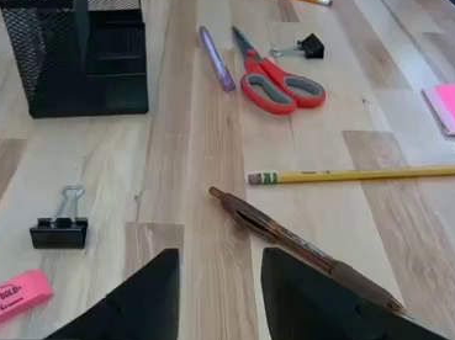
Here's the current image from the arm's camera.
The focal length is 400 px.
1. Suppose this photo were printed on window glass so it reads correctly from indoors. Seen from outdoors, is the red-handled scissors at (285,85) to the left or right of the black binder clip at (57,232)?
left
2. With depth measured from the camera, does `depth(the black binder clip at (57,232)) < depth(the red-handled scissors at (285,85))` hold?
yes
3. Scanning the photo from the right edge inward, does the yellow pencil at (265,178) show up later than the black binder clip at (57,232)?
no
4. Is it correct to say that the black binder clip at (57,232) sits nearer to the camera than the red-handled scissors at (285,85)?
yes
